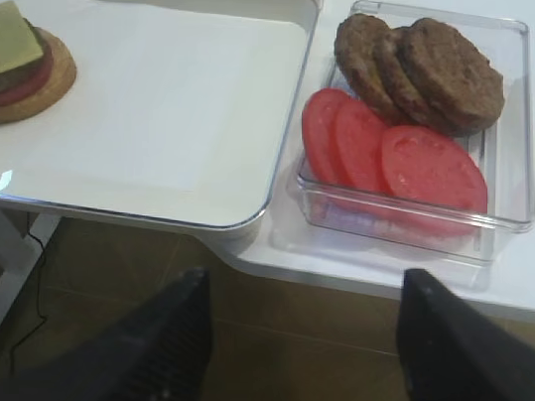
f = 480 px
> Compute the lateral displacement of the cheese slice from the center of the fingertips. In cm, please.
left 20.9
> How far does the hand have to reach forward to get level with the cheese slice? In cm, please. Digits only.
26.6
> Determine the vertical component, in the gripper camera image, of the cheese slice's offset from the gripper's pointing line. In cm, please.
up 4.3
